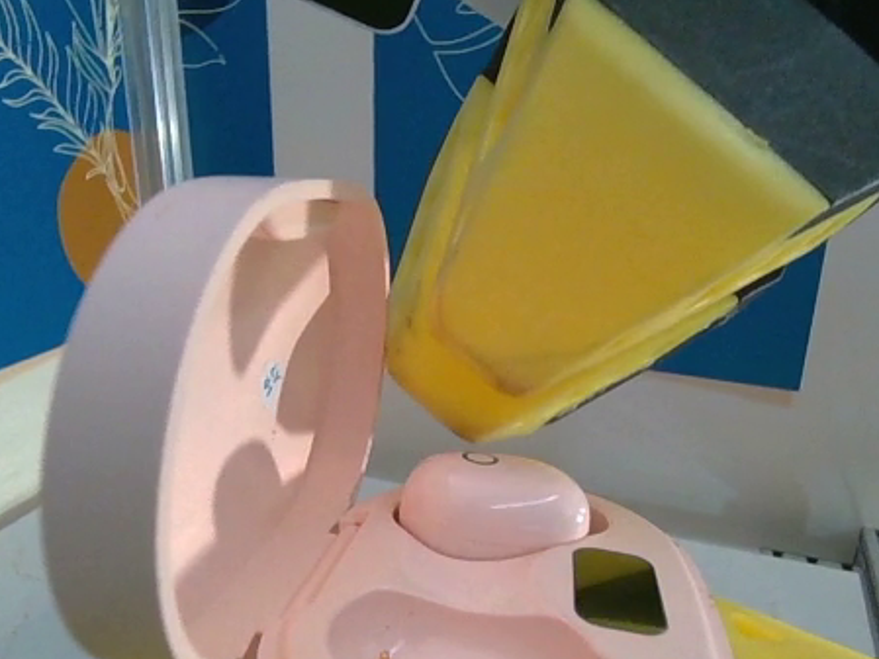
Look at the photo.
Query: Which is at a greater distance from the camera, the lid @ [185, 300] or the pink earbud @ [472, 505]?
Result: the pink earbud
